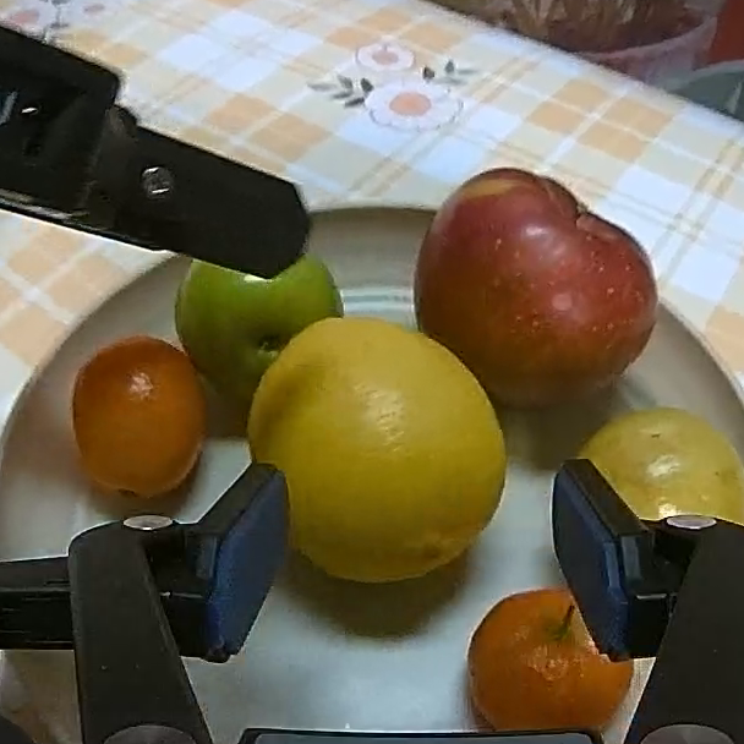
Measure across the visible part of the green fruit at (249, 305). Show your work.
Real size ≈ 3.9 cm
Edge pixels: (192, 360), (300, 258)
Size in the image = √((300 − 192)² + (360 − 258)²) = 149 px
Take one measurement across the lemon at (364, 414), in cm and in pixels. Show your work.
Real size ≈ 6.2 cm
Edge pixels: (321, 320), (435, 568)
Size in the image = √((435 − 321)² + (568 − 320)²) = 273 px
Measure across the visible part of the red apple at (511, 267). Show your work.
Real size ≈ 6.4 cm
Edge pixels: (445, 202), (620, 374)
Size in the image = √((620 − 445)² + (374 − 202)²) = 245 px
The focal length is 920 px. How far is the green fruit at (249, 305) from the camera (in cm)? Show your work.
Distance from the camera = focal length × real size / size in the image = 920 × 3.9 / 149 = 24.1 cm
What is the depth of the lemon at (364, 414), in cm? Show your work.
Distance from the camera = focal length × real size / size in the image = 920 × 6.2 / 273 = 20.9 cm
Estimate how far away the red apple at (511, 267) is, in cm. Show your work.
Distance from the camera = focal length × real size / size in the image = 920 × 6.4 / 245 = 24.0 cm
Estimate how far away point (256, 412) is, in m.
0.206
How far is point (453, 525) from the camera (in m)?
0.193
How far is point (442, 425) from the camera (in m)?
0.194
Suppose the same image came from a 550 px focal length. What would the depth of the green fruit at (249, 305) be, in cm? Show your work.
Distance from the camera = focal length × real size / size in the image = 550 × 3.9 / 149 = 14.4 cm
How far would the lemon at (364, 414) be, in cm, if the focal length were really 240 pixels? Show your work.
Distance from the camera = focal length × real size / size in the image = 240 × 6.2 / 273 = 5.5 cm
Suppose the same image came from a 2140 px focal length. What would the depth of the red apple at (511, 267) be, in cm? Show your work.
Distance from the camera = focal length × real size / size in the image = 2140 × 6.4 / 245 = 55.9 cm
